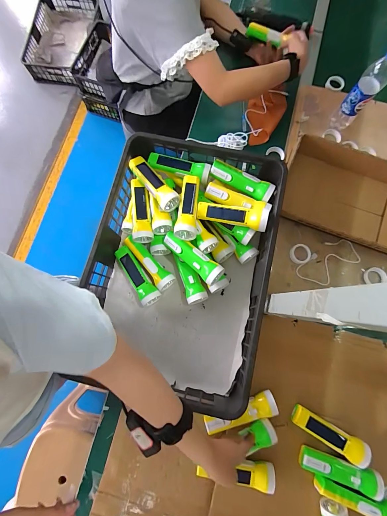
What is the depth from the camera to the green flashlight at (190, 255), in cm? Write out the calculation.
Edge pixels: (167, 233), (218, 279)
Physical span across the line of sight: about 16.7 cm
Span in the image = sqrt((218 - 167)^2 + (279 - 233)^2) = 69 px
Focal length: about 250 px
Depth = focal length * physical span / span in the image = 250 * 16.7 / 69 = 60.5 cm
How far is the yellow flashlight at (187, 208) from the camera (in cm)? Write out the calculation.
Edge pixels: (195, 176), (184, 240)
Physical span across the line of sight: about 16.3 cm
Span in the image = sqrt((195 - 184)^2 + (240 - 176)^2) = 65 px
Depth = focal length * physical span / span in the image = 250 * 16.3 / 65 = 62.7 cm
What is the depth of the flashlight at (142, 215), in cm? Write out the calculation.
Edge pixels: (138, 179), (140, 243)
Physical span across the line of sight: about 16.7 cm
Span in the image = sqrt((140 - 138)^2 + (243 - 179)^2) = 64 px
Depth = focal length * physical span / span in the image = 250 * 16.7 / 64 = 65.2 cm
